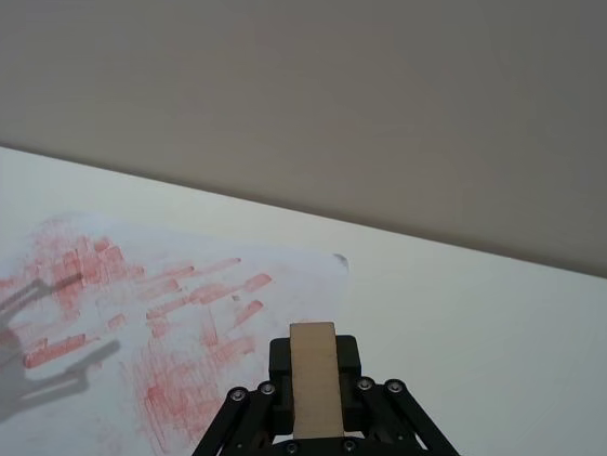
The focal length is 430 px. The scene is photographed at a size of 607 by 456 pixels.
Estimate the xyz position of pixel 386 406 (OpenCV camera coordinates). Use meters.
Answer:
(0.027, 0.058, 0.137)

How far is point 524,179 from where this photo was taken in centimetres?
27.9

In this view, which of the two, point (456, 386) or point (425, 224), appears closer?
point (456, 386)

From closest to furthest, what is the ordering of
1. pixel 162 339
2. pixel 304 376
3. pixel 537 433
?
pixel 304 376, pixel 537 433, pixel 162 339

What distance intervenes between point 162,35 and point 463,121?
230 millimetres

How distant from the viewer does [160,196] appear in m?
0.402

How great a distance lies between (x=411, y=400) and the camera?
0.138 m

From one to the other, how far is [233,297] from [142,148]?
0.621 ft

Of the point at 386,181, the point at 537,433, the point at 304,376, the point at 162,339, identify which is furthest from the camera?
the point at 386,181

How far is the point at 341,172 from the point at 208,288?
0.138 meters

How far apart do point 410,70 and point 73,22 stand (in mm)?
279

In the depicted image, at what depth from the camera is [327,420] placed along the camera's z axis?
0.466 feet

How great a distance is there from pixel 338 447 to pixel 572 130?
0.760 feet

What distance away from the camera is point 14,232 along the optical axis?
38.2 cm

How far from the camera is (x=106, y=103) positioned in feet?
1.294

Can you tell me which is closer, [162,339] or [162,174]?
[162,339]

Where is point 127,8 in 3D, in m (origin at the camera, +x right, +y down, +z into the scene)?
(-0.133, -0.166, 0.325)

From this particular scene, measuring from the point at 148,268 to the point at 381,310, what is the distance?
0.187 meters

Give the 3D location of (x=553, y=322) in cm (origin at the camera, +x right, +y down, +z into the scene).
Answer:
(16.4, 6.2, 27.5)

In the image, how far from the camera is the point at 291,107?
32.1 centimetres

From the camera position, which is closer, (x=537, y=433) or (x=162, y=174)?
(x=537, y=433)

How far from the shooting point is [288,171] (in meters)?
0.363

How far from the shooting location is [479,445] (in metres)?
0.232
